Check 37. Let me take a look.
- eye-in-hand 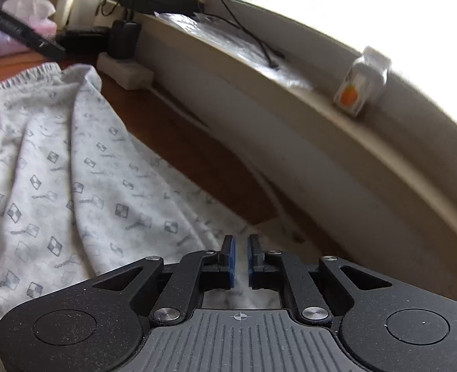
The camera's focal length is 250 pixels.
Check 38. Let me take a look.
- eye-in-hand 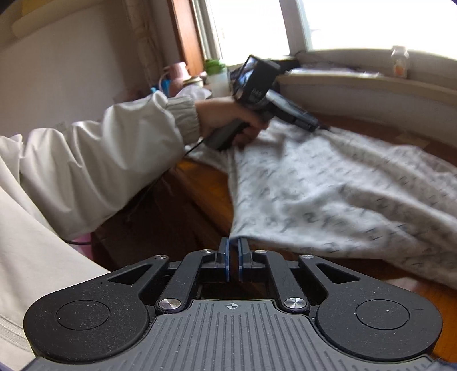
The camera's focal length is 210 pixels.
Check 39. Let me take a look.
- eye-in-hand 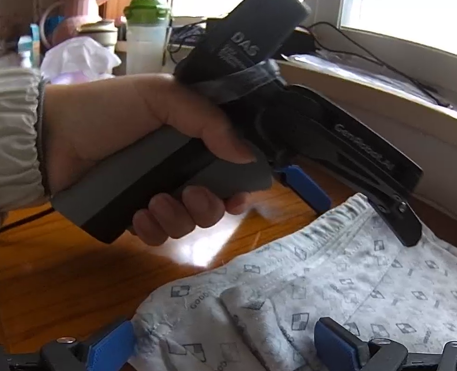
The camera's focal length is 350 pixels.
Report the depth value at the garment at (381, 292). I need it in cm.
Roughly 19.8 cm.
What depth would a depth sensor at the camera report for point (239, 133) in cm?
Maybe 21.1 cm.
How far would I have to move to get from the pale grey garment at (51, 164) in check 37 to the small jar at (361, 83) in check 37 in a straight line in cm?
They're about 31.2 cm apart.
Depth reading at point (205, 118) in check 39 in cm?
About 20.2 cm.
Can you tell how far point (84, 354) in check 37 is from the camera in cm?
That's 3.9 cm.
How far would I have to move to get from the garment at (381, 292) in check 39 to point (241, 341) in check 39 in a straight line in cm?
Best guess: 10.3 cm.
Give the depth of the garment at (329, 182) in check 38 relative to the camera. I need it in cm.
Close to 22.6 cm.
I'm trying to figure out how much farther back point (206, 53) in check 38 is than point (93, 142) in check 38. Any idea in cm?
83.8 cm more distance.
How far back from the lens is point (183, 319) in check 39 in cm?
I'd say 15.9 cm.
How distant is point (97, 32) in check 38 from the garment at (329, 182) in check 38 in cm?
About 212.8 cm, straight-line.
